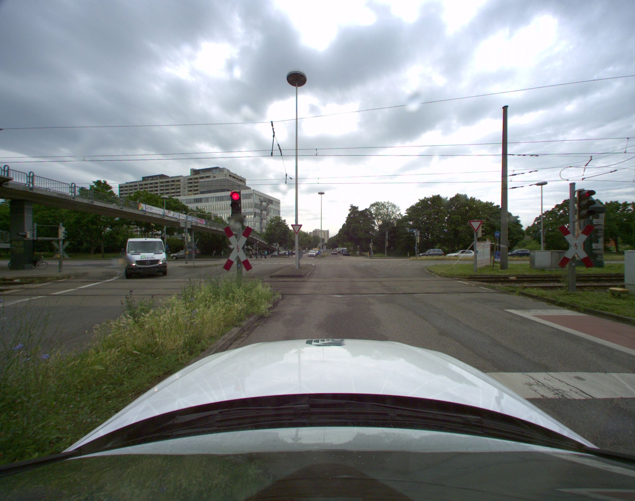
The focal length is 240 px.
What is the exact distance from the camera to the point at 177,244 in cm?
6198

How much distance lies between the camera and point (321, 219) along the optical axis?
174ft

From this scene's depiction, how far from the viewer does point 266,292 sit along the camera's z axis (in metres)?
6.85

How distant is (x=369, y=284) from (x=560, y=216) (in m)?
70.6

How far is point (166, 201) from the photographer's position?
5378cm

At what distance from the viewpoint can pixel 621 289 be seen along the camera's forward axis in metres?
6.59

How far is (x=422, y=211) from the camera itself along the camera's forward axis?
54.8 metres

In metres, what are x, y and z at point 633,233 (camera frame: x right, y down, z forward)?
(63.60, -3.14, 48.53)

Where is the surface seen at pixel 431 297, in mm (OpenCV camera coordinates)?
(3425, 1506, 7448)

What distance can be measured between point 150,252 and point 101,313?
996 cm

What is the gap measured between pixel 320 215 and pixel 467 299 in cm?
4696

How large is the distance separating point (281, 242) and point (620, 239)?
8399 centimetres

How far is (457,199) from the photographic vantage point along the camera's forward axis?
52.6m

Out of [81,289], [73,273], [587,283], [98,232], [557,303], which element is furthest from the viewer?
[98,232]

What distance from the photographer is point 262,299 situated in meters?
5.94

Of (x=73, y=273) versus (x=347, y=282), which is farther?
(x=73, y=273)

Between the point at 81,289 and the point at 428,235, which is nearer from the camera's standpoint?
the point at 81,289

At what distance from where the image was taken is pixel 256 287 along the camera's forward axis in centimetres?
634

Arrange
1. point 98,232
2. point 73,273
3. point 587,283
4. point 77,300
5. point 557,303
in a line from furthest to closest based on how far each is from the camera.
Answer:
point 98,232
point 73,273
point 587,283
point 77,300
point 557,303

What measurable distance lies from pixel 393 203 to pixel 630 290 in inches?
2433

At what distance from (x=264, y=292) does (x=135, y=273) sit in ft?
37.5

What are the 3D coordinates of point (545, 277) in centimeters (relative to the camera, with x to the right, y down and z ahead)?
(1284, 161, 1364)

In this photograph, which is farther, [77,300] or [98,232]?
[98,232]
